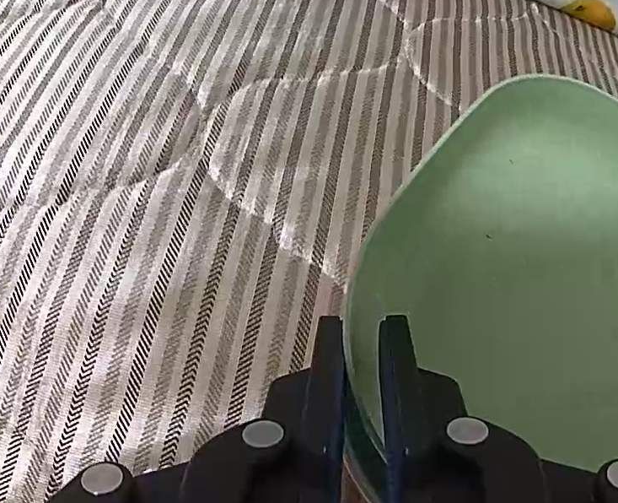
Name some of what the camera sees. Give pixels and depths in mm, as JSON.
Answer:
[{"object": "green plate", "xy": [562, 281], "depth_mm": 152}]

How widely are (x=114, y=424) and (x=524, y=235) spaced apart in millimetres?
139

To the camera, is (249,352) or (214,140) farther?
(214,140)

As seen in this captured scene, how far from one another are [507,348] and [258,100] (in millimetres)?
133

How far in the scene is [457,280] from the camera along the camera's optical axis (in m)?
0.14

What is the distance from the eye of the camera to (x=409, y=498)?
71mm

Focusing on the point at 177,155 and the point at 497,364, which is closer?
the point at 497,364

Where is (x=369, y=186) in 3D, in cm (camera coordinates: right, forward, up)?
(2.3, 19.3, 2.4)

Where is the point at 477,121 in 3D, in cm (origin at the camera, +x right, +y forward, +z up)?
(5.2, 15.1, 4.0)

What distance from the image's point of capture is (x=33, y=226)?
164mm

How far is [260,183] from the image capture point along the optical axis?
0.19 meters

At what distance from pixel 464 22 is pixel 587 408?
20.0cm

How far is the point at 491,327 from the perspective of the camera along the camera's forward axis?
144 mm

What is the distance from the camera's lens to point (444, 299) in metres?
0.14

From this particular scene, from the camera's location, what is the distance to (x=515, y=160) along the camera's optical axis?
15.5 centimetres

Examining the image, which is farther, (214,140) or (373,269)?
(214,140)

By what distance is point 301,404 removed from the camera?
90 mm
